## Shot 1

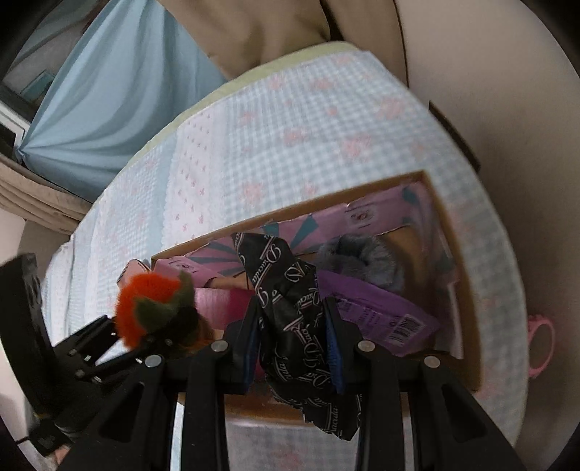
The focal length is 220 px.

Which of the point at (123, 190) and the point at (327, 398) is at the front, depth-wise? the point at (327, 398)
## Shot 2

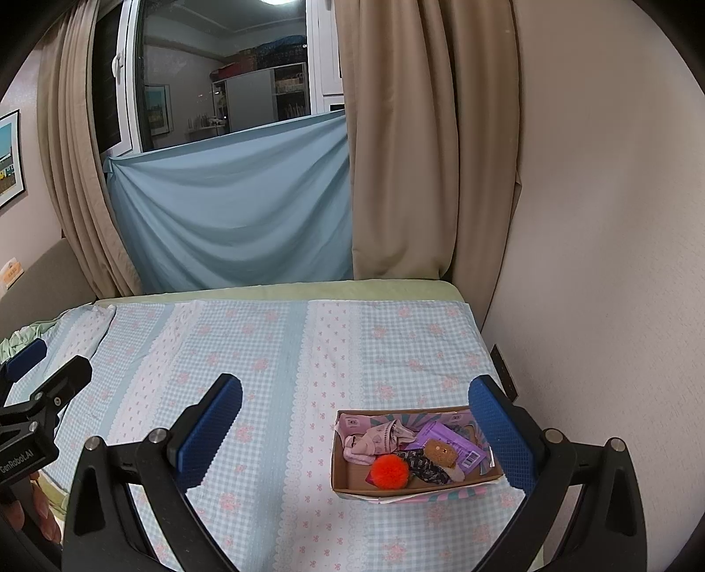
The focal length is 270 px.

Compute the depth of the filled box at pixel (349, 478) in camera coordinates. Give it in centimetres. 44.5 cm
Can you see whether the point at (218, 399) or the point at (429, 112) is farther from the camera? the point at (429, 112)
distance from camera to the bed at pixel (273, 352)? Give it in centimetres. 71.7 cm
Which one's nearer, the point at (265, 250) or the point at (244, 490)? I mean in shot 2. the point at (244, 490)
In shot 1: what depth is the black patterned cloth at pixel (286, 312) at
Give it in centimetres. 10.2 cm
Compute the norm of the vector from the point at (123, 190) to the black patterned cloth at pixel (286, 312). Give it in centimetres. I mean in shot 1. 74.6 cm
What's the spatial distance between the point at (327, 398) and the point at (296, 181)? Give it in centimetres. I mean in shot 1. 25.8 cm
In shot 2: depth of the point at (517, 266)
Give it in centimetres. 74.4 cm
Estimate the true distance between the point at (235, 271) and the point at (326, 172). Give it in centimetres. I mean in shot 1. 17.1 cm
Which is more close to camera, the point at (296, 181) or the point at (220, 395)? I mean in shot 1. the point at (220, 395)
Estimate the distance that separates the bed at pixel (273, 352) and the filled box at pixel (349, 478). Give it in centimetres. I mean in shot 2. 39.8 cm
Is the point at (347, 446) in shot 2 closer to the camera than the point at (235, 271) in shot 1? nope
